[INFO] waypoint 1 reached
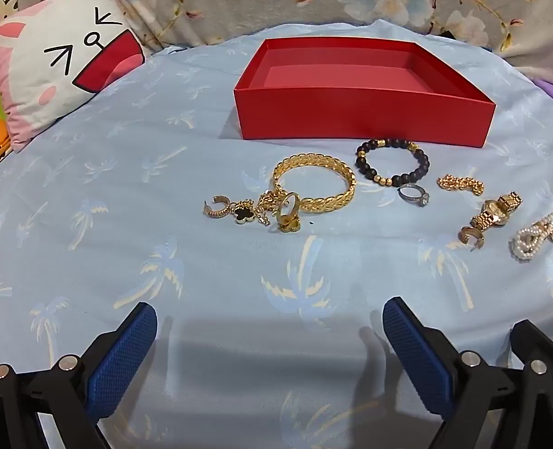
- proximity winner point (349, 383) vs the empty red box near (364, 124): Point (349, 383)
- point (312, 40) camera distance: 0.362m
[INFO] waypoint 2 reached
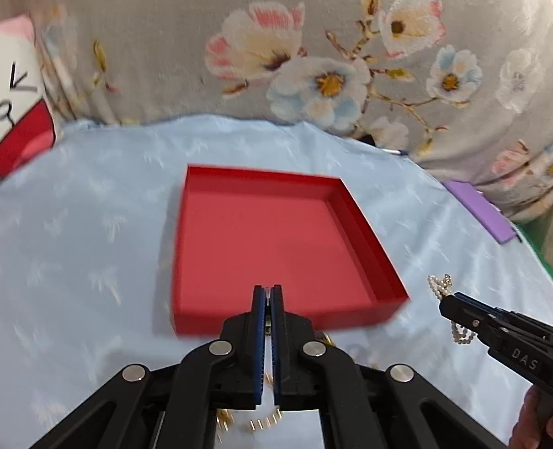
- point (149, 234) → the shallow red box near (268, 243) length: 0.155m
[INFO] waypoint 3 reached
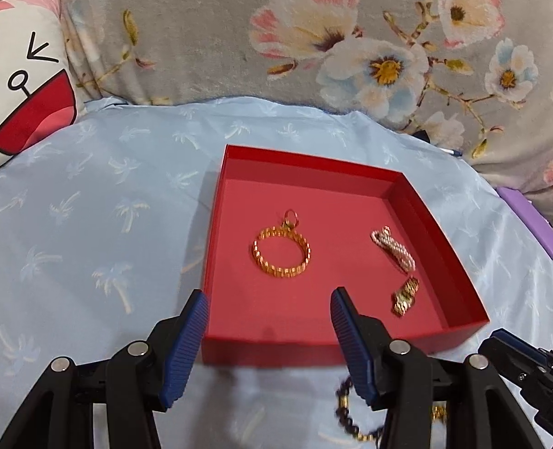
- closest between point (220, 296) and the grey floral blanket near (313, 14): Point (220, 296)
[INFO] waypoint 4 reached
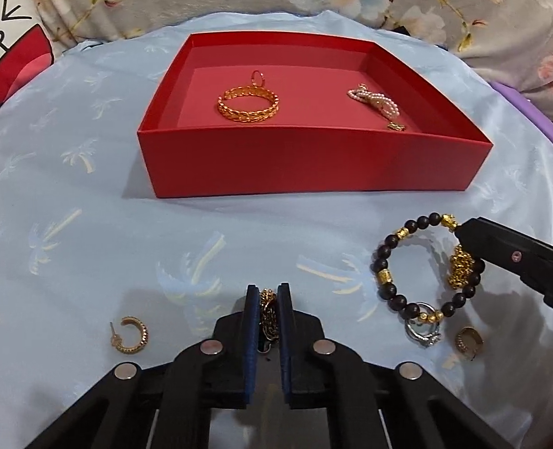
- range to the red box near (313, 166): 0.159m
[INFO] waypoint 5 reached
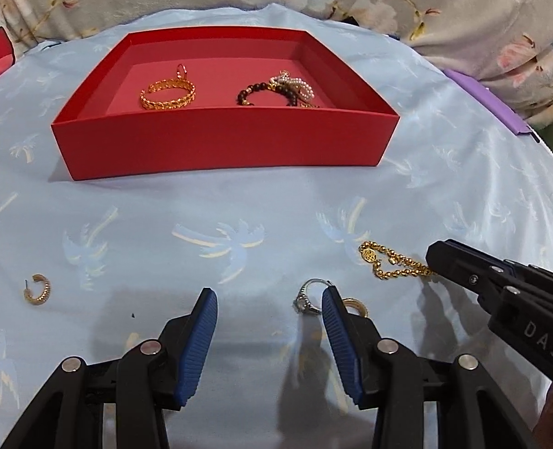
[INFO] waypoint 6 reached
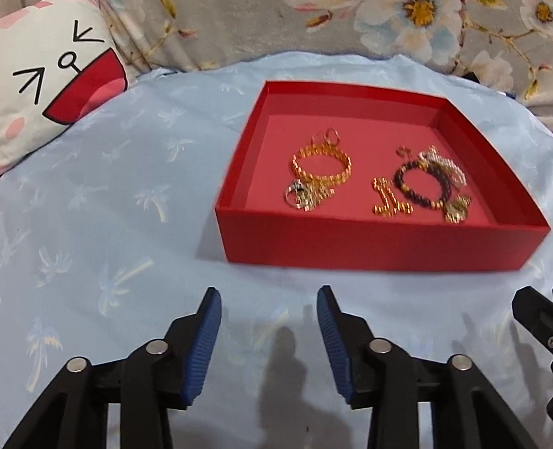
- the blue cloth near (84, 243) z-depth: 0.198m
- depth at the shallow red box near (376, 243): 0.157m
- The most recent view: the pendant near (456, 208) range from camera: 0.210m
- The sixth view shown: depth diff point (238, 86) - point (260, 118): 0.119m
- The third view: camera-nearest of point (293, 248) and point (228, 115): Point (293, 248)
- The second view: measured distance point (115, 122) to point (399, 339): 0.656m
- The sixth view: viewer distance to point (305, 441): 0.107m
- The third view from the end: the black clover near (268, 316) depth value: 0.118m
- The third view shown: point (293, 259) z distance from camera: 0.271m
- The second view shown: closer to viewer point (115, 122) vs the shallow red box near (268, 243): The shallow red box near (268, 243)
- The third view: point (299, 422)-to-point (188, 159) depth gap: 0.200m
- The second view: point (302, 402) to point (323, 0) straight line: 0.563m
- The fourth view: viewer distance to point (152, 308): 0.121m
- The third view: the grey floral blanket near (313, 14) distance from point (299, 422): 0.532m
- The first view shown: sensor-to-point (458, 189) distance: 0.183m
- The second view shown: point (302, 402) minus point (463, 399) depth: -0.161m
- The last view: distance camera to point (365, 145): 0.293m
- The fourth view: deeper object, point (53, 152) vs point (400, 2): Point (400, 2)
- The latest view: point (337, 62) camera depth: 0.459m
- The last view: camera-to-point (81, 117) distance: 0.384m
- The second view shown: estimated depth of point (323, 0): 0.386m
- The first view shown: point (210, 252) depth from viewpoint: 0.164m
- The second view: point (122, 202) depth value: 0.357m
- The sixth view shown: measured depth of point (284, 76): 0.421m
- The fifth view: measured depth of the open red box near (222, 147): 0.175m
